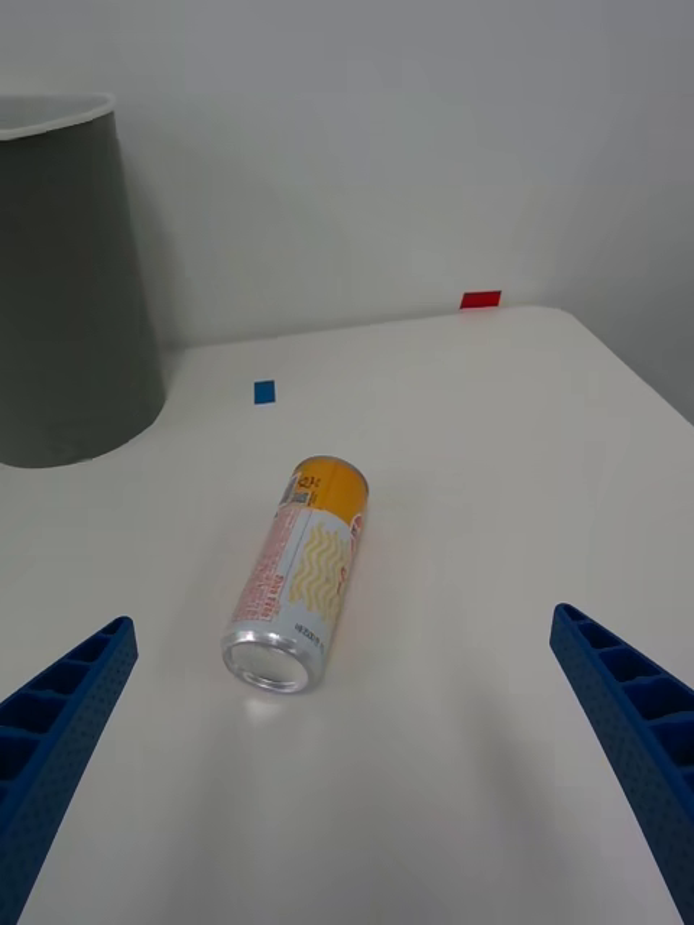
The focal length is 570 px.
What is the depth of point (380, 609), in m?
0.331
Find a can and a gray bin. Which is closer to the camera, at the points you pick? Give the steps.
Can: pixel (288, 614), depth ≈ 27.3 cm
Gray bin: pixel (78, 351), depth ≈ 39.8 cm
Comparison: 27.3 < 39.8
Answer: can
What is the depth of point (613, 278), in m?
0.620
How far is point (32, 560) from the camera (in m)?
0.374
